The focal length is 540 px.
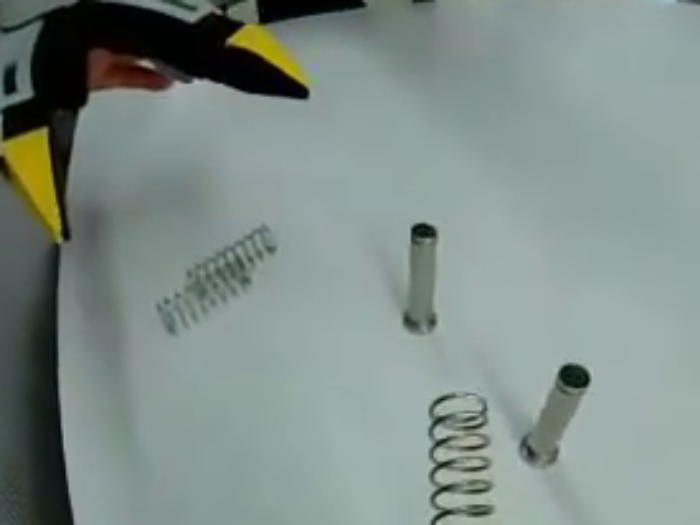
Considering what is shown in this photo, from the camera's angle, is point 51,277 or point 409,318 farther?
point 51,277

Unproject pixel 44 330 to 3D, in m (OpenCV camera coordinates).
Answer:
(-0.191, 0.036, 0.292)

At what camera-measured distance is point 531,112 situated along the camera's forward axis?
413mm

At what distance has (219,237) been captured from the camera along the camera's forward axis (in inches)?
12.46

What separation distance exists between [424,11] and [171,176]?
40.6cm

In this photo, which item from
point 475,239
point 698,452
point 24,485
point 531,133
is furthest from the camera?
point 531,133

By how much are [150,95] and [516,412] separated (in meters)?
0.43

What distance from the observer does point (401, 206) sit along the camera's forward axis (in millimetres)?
327

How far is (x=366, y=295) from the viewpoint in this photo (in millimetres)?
276

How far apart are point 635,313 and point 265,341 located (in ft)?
0.63

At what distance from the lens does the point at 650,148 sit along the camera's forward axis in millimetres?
378

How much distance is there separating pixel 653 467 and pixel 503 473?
0.07 m

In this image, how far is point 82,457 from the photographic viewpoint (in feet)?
0.71

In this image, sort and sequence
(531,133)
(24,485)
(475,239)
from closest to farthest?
(24,485)
(475,239)
(531,133)

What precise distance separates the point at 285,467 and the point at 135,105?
0.39 m

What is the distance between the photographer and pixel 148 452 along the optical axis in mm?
217

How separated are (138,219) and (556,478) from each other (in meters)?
0.29

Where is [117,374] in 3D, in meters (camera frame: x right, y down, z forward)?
(-0.119, 0.052, 0.249)

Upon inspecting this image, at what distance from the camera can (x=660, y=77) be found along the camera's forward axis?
487mm

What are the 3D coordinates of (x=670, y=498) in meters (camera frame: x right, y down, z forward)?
(0.133, 0.099, 0.181)

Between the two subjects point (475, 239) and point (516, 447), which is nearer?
point (516, 447)

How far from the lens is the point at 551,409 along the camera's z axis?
17.8 cm
